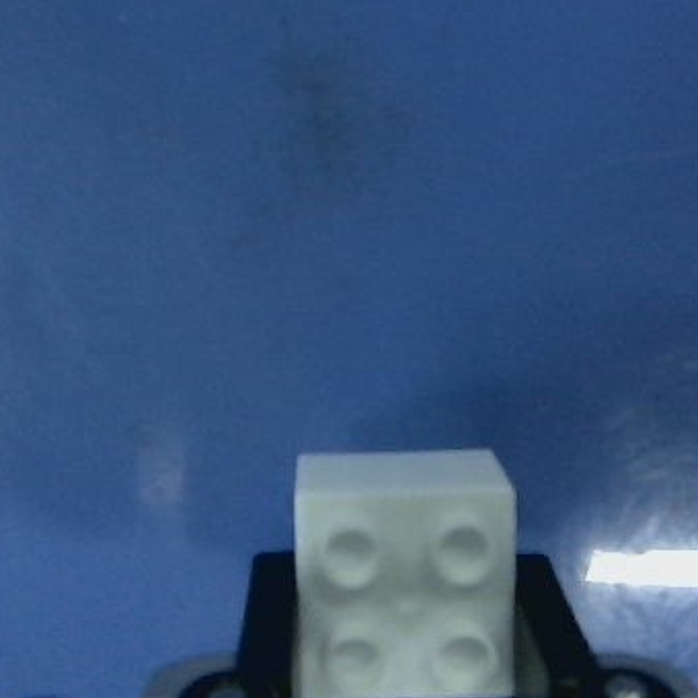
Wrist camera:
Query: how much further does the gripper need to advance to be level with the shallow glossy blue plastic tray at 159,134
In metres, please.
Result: 0.010 m.
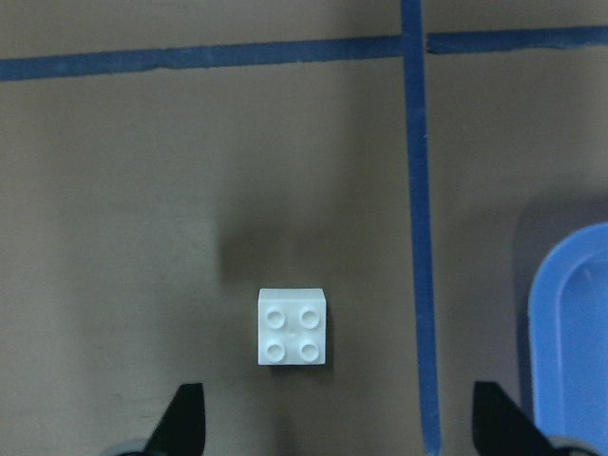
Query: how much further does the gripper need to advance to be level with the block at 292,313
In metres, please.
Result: 0.049 m.
